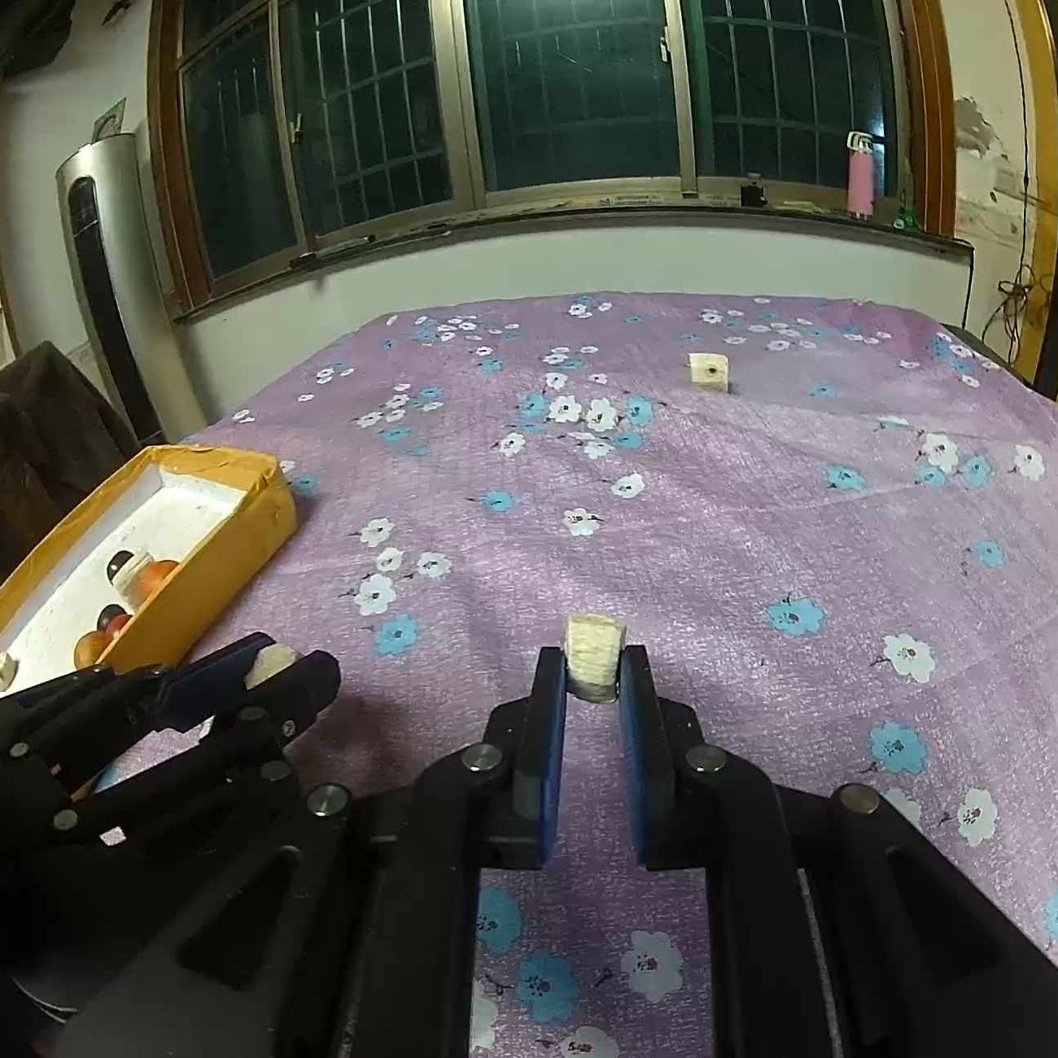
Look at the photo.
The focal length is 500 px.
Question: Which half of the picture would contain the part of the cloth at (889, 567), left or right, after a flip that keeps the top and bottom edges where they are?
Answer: left

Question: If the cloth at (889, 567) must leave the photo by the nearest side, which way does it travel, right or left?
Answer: right

